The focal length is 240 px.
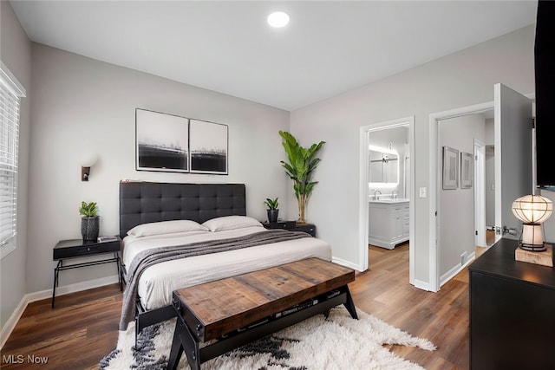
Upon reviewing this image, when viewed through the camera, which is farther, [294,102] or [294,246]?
[294,102]

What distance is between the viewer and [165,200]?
10.6 feet

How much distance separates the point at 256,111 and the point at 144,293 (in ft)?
11.0

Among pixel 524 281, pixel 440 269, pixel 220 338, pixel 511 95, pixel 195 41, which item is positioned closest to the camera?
pixel 524 281

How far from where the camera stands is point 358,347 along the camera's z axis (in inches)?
69.8

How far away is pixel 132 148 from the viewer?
3090 mm

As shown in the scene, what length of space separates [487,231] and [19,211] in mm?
8106

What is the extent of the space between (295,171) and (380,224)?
2054 mm

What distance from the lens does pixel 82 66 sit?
2.78 metres

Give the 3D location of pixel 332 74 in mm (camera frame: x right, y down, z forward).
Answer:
(727, -1465, 3164)

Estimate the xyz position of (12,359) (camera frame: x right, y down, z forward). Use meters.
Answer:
(-1.85, 1.22, 1.68)

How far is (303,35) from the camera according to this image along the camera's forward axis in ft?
7.72

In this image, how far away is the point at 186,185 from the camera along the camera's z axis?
3.43 metres

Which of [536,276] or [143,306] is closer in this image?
[536,276]

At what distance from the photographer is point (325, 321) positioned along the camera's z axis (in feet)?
7.02

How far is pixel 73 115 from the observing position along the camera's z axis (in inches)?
107

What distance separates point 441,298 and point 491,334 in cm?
166

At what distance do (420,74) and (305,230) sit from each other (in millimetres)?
2740

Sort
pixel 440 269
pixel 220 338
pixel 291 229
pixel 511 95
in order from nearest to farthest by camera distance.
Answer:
pixel 220 338, pixel 511 95, pixel 440 269, pixel 291 229

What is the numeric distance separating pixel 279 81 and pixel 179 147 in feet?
5.65

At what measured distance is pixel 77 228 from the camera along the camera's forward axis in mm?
2740

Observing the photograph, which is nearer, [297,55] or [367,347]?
[367,347]

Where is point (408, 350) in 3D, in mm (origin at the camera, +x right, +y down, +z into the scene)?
(978, 1241, 1796)
